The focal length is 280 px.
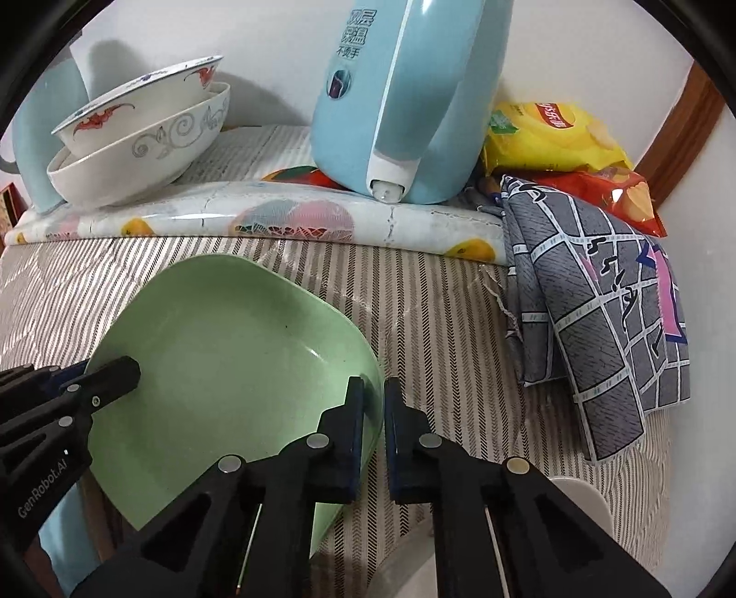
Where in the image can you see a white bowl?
(580,502)

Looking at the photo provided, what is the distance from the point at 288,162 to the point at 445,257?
6.52 inches

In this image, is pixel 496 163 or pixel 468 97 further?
pixel 496 163

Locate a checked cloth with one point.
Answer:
(598, 276)

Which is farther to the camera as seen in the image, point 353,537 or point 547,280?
point 547,280

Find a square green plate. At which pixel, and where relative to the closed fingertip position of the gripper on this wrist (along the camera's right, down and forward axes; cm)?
[230, 358], offset (-7.7, -1.3, 0.5)

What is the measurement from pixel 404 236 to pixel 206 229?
130 mm

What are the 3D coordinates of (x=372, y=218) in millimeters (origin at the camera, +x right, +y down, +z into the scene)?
(-1, -58, 167)

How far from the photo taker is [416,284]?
18.2 centimetres

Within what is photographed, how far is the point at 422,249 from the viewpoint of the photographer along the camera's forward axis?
0.598 feet

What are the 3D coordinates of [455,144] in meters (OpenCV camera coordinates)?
(0.057, -0.118, 0.166)

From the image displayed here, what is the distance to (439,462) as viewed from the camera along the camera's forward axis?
6.8 cm

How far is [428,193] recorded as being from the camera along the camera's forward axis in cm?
19.3

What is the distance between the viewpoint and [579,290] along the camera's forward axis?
0.125 metres

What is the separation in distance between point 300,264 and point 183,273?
2.89 inches

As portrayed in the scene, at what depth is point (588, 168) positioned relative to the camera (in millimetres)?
192

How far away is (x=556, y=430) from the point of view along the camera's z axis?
0.488ft

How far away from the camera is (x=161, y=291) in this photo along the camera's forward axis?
4.81 inches

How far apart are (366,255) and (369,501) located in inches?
5.75

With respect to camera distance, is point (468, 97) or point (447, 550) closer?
point (447, 550)
